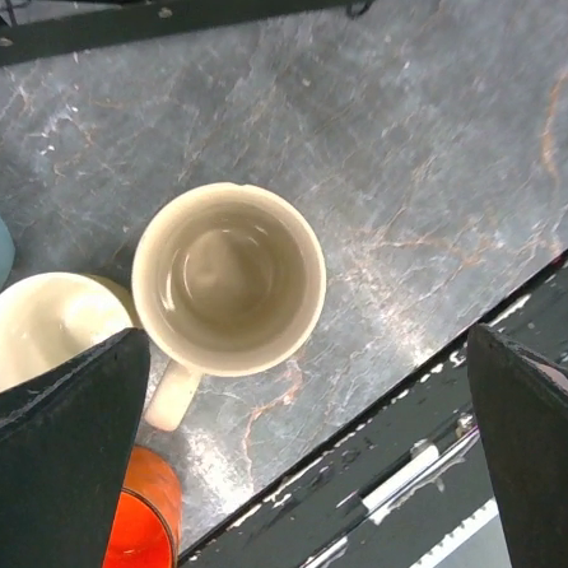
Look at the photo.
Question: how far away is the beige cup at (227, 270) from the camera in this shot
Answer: 39.8 centimetres.

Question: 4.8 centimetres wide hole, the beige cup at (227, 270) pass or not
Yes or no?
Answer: No.

